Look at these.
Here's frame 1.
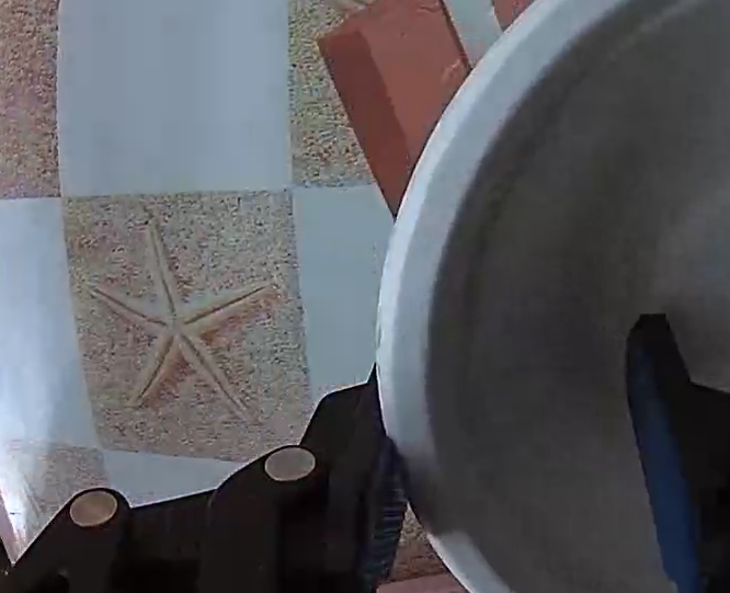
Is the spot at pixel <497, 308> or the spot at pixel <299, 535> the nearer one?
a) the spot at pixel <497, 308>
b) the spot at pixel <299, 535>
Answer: b)
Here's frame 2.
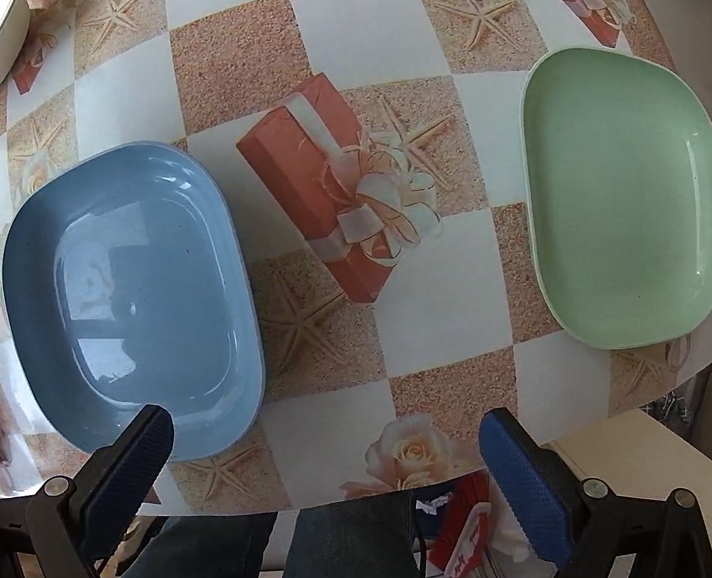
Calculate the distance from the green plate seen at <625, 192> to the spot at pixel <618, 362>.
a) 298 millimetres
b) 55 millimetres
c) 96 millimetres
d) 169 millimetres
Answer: c)
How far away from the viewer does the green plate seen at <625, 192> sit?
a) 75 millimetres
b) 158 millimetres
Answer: b)
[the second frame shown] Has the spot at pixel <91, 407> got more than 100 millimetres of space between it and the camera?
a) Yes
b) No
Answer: a)
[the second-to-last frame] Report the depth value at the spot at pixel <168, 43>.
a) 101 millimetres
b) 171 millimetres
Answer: b)
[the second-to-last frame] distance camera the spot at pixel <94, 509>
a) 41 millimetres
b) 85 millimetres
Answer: b)
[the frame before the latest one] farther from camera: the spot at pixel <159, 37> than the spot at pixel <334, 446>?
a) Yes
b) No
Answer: a)
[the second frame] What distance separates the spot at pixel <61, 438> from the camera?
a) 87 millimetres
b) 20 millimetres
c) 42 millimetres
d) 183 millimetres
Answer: d)
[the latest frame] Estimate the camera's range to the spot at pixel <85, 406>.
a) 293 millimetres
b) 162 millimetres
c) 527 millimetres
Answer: b)
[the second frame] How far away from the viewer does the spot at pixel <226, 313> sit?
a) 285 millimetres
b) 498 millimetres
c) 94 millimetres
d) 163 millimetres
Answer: d)
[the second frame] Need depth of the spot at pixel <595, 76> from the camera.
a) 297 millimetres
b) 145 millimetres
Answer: b)
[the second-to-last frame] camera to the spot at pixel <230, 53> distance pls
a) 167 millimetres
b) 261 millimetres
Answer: a)
